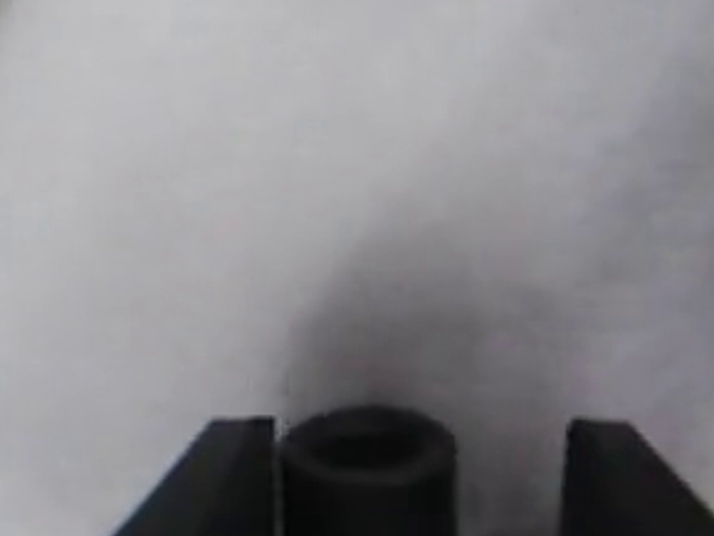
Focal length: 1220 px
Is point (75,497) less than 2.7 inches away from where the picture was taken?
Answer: No.
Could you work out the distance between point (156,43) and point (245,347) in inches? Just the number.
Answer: 1.3
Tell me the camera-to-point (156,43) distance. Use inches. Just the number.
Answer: 4.7
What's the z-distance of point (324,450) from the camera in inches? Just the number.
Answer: 4.6
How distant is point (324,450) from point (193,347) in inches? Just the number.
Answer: 0.8
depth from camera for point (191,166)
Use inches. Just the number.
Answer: 4.8
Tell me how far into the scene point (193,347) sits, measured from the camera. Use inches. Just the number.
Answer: 5.0
